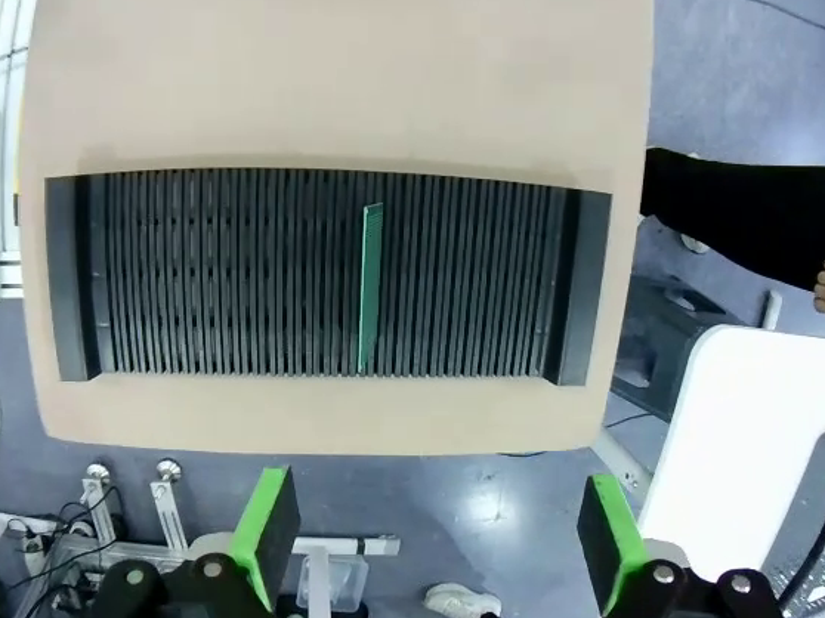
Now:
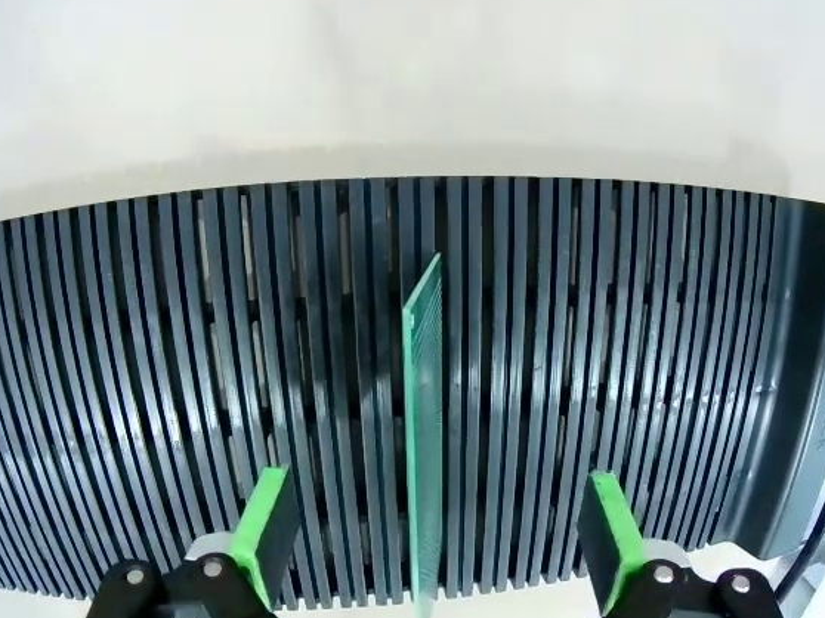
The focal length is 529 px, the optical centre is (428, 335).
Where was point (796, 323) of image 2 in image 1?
[564, 249]
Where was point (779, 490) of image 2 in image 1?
[561, 341]
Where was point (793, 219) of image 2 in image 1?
[562, 197]
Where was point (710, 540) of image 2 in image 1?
[528, 374]
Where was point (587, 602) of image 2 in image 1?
[460, 413]
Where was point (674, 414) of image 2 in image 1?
[493, 288]
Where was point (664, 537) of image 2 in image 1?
[497, 364]
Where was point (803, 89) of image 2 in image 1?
[589, 131]
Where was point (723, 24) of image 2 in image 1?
[537, 100]
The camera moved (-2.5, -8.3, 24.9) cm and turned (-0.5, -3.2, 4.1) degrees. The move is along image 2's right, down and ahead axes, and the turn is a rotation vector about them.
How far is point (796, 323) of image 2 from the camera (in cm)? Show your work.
Same point in image 1: (564, 249)
Lens distortion: too large to triangulate
Estimated depth ≈ 19.6 cm
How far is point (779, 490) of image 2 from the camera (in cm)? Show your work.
Same point in image 1: (561, 341)
Lens distortion: too large to triangulate
Estimated depth ≈ 20.9 cm
